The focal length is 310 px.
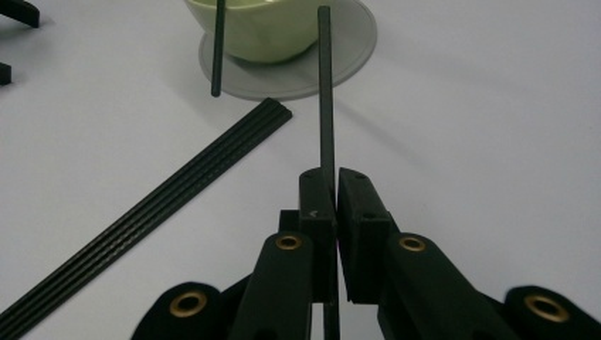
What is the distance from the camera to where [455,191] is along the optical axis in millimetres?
182

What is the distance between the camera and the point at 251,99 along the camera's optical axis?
242 mm

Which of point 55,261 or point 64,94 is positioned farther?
point 64,94

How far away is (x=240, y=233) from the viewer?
0.184 meters

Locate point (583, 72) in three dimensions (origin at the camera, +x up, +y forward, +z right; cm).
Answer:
(7.0, 21.8, 20.2)

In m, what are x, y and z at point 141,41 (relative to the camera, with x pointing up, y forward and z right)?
(0.129, 0.306, -0.158)

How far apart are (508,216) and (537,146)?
0.056 metres

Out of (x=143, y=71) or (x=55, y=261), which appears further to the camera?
(x=143, y=71)

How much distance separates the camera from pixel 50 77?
29.2 cm

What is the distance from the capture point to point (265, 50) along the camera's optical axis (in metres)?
0.224

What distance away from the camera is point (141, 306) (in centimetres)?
16.8

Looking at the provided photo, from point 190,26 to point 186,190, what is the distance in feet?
0.644

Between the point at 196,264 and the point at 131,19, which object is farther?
the point at 131,19

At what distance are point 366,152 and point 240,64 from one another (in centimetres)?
13.4

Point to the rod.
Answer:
(323, 92)

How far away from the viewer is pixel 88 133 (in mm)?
244

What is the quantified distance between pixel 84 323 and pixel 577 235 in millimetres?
269

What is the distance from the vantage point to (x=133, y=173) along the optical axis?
0.217 metres
